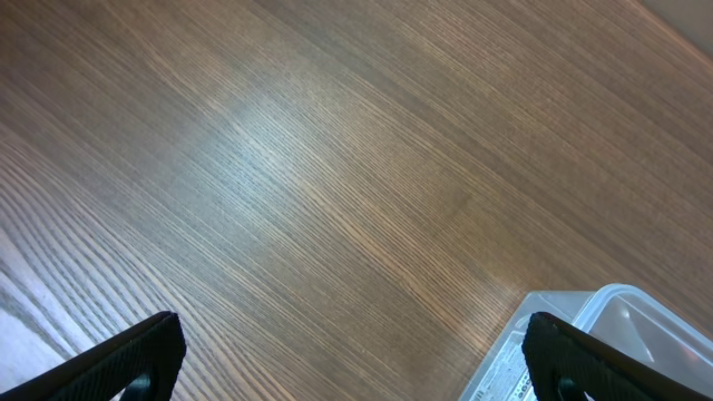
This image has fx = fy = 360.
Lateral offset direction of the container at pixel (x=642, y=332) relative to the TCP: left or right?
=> Right
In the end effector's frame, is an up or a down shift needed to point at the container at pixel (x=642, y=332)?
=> Down
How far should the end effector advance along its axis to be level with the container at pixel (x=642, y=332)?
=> 16.2 centimetres
